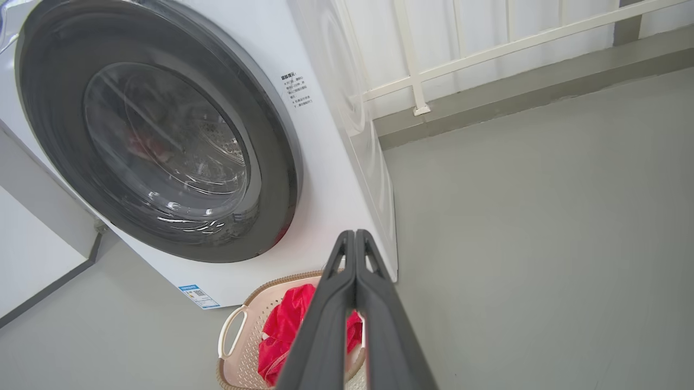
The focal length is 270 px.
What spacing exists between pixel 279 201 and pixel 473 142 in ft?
2.803

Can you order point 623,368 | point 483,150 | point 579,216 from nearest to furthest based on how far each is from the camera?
point 623,368 < point 579,216 < point 483,150

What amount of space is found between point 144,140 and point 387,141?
0.910m

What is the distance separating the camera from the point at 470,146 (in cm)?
99.9

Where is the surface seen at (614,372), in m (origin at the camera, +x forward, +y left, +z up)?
(0.350, -0.386, -0.255)

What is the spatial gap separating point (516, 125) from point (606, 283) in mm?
724

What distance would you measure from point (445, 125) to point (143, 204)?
1102 millimetres

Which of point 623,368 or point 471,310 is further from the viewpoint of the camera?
point 471,310

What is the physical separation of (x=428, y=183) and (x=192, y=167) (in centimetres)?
69.8

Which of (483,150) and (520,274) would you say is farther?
(483,150)

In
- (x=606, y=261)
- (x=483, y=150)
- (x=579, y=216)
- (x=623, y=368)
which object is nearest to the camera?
(x=623, y=368)

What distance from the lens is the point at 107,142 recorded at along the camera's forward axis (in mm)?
485

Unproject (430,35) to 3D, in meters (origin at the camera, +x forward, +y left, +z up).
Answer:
(1.100, -0.362, 0.669)

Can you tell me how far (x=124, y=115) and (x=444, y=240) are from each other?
737 millimetres

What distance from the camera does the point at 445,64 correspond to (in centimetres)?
108.9

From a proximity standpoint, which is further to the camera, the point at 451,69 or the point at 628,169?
the point at 451,69

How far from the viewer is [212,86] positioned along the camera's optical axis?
0.359 meters

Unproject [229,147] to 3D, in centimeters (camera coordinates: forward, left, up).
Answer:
(48.6, 21.1, 8.7)

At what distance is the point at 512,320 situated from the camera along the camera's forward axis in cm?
46.3

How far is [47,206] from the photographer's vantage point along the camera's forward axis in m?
1.276

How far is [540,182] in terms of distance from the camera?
2.354ft

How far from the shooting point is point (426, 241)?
69.4 centimetres

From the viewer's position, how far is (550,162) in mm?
766
